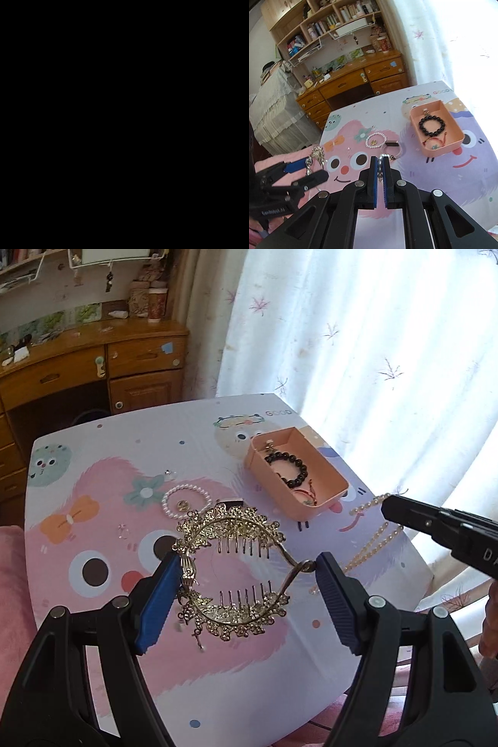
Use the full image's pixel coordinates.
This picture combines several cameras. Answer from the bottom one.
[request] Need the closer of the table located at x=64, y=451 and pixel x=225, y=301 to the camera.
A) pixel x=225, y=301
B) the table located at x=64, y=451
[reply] B
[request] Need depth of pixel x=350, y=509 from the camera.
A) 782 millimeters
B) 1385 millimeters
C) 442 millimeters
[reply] C
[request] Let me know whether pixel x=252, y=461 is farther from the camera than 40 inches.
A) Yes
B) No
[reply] B
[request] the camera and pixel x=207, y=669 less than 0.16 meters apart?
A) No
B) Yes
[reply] A
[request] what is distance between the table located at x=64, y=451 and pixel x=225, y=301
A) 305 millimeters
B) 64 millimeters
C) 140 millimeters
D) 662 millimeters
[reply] D
